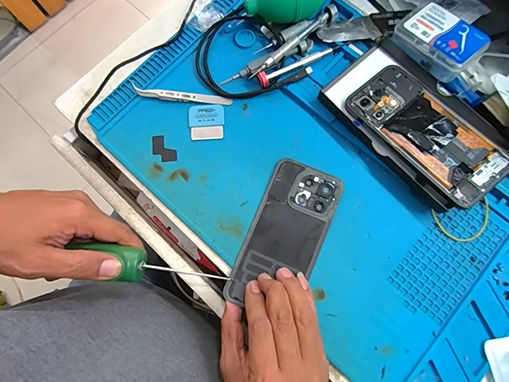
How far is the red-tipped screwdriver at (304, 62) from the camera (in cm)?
34.7
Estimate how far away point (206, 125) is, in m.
0.341
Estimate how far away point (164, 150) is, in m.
0.339
